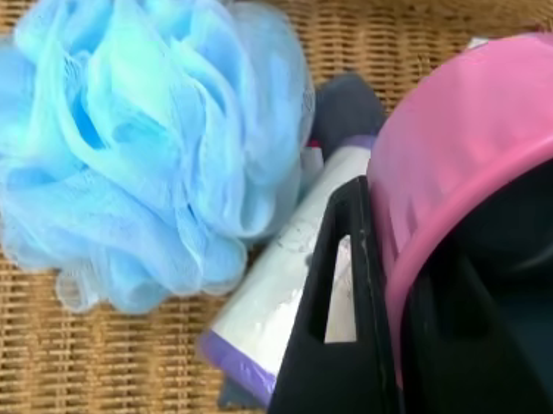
Camera distance of the blue bath pouf at pixel 128,132? (in mm) Spell it out. One hundred sixty-five millimetres
What's the distance between the surface at 28,109 and the surface at 218,388? (in mm) Spell it out. One hundred fifty-seven millimetres
Need to know if the surface at 208,234 is further from the camera than the surface at 422,234. Yes
Which lies at a shorter distance from the camera: the surface at 234,267 or the surface at 547,245? The surface at 547,245
Checking: how far is the surface at 28,109 from my camera right now? (in mm) Spell it out. One hundred sixty-six millimetres
What is the distance between the camera and the surface at 218,388? (in mm) Spell it out. Two hundred forty-seven millimetres
Estimate how far from the lens the surface at 71,317 is. (in mm) Spell it out. Two hundred forty-nine millimetres
The blue bath pouf at pixel 128,132 and the surface at 71,317: distance? (in mm) Spell it out. One hundred twenty-seven millimetres
